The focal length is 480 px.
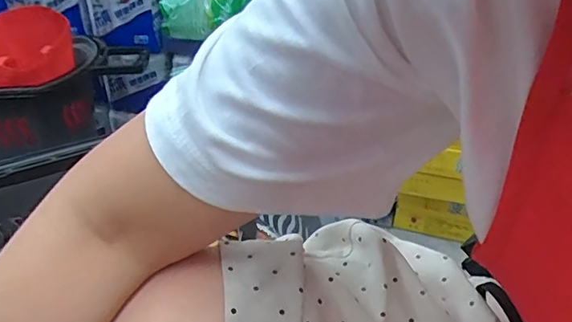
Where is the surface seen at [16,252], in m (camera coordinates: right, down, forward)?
(-0.137, 0.046, 0.245)

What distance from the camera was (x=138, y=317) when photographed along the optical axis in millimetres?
257

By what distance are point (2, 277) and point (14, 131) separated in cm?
79.4

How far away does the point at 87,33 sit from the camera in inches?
45.01

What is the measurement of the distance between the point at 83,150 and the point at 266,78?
0.524 metres

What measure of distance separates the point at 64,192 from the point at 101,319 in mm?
69

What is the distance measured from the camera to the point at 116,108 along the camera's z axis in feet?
4.022

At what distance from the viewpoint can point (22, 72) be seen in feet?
2.785

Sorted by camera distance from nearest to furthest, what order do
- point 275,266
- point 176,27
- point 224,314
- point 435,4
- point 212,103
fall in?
point 435,4 < point 212,103 < point 224,314 < point 275,266 < point 176,27

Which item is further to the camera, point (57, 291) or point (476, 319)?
point (476, 319)

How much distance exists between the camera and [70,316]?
0.801 feet

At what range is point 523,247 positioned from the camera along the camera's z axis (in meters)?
0.217

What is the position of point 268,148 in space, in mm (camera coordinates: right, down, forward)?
(-8, -6, 221)

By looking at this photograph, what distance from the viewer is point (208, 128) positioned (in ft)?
0.721

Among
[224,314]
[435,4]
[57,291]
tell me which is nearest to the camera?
[435,4]

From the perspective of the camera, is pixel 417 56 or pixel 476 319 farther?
pixel 476 319

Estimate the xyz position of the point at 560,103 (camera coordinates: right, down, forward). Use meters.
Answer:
(0.098, -0.020, 0.175)

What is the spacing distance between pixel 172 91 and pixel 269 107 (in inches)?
2.34

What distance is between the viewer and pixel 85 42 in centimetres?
111.3

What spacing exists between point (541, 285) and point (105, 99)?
44.97 inches

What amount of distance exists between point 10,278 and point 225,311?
0.109 meters

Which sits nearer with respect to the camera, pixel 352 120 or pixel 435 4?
pixel 435 4

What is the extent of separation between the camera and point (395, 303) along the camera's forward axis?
317mm
